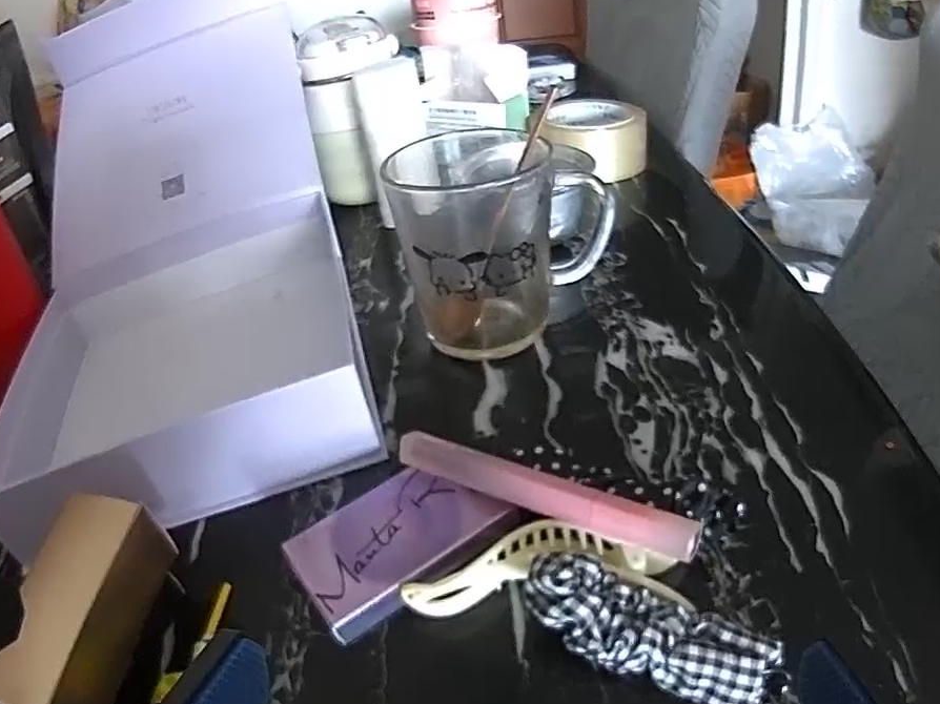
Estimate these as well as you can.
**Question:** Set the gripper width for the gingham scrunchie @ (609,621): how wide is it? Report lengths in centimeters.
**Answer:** 3 cm.

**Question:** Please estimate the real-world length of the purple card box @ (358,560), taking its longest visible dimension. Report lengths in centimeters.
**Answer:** 8 cm.

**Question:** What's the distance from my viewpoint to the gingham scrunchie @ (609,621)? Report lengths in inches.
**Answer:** 8 in.

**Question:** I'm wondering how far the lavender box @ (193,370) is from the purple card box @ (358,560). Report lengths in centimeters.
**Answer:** 21 cm.

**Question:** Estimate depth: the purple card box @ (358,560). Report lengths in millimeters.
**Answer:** 250 mm.

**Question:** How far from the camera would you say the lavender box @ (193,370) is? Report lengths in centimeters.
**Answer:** 37 cm.

